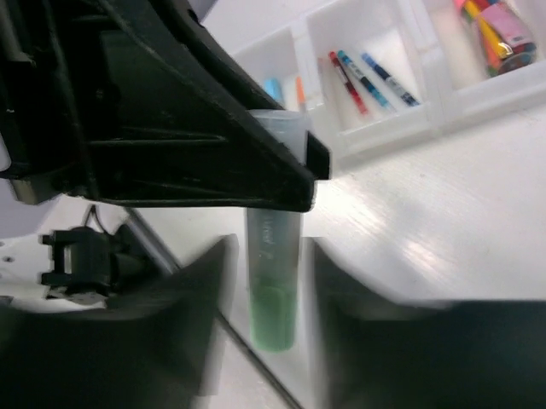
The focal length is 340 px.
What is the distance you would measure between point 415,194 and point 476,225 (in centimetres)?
6.6

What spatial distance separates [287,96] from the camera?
0.480 m

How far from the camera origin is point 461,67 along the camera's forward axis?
37.5 centimetres

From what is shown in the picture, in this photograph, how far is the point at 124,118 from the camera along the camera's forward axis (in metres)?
0.118

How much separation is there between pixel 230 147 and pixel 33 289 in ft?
1.200

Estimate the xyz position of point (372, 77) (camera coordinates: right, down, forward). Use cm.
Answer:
(11.7, -15.8, 42.4)

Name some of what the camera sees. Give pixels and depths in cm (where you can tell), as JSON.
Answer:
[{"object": "pink-capped orange cylinder", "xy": [500, 33], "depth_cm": 32.6}, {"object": "green bar", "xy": [273, 293], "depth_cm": 14.7}, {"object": "white three-compartment tray", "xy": [392, 127], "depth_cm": 36.1}, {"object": "blue bar", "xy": [270, 87]}]

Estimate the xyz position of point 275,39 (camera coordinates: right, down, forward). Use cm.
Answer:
(-0.6, -21.0, 42.9)

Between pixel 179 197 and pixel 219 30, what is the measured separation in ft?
1.861

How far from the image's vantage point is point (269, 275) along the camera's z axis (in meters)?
0.143

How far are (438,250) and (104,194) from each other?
319mm

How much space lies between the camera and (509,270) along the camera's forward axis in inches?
12.13

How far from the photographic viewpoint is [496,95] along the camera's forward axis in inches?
12.76

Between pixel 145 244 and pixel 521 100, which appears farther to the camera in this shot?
pixel 145 244

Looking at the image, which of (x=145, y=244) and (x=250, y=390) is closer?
(x=250, y=390)

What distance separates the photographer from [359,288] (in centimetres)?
8.8

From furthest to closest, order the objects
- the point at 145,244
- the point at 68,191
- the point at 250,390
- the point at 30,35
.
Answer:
1. the point at 145,244
2. the point at 250,390
3. the point at 68,191
4. the point at 30,35

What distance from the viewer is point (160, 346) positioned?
0.208 feet
